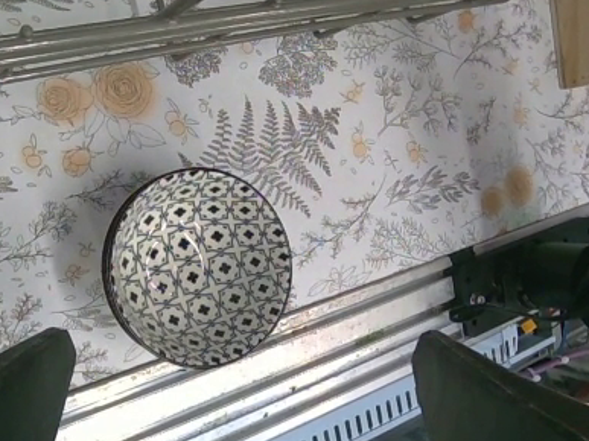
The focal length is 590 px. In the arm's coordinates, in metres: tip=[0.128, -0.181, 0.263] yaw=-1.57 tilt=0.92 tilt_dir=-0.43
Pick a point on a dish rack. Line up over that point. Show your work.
Dish rack: pixel (332, 0)
Spot straight below the gripper: (54, 271)
Error right in the image: about 0.099 m
Error up in the image: about 0.134 m
Image right, in the arm's axes = (cos(yaw), sin(yaw)) = (cos(-1.57), sin(-1.57)) = (0.001, -1.000)
Image up, in the arm's axes = (-sin(yaw), cos(yaw)) = (1.000, 0.001)
Move = error right * image right + error up * image up = 0.099 * (0.001, -1.000) + 0.134 * (1.000, 0.001) = (0.134, -0.099) m
Goal = tip + move = (0.128, -0.181) + (0.134, -0.099) = (0.262, -0.280) m
Distance to move = sqrt(0.134^2 + (-0.099)^2) = 0.167 m
Lined up before moving (within 0.02 m)? 0.167 >= 0.02, so no
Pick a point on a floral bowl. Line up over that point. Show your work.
Floral bowl: pixel (197, 245)
Spot straight below the gripper: (54, 271)
Error right in the image: about 0.065 m
Error up in the image: about 0.018 m
Image right, in the arm's axes = (cos(yaw), sin(yaw)) = (cos(-1.57), sin(-1.57)) = (0.001, -1.000)
Image up, in the arm's axes = (-sin(yaw), cos(yaw)) = (1.000, 0.001)
Move = error right * image right + error up * image up = 0.065 * (0.001, -1.000) + 0.018 * (1.000, 0.001) = (0.018, -0.065) m
Goal = tip + move = (0.128, -0.181) + (0.018, -0.065) = (0.146, -0.246) m
Distance to move = sqrt(0.018^2 + (-0.065)^2) = 0.067 m
Lined up before moving (within 0.02 m)? 0.067 >= 0.02, so no
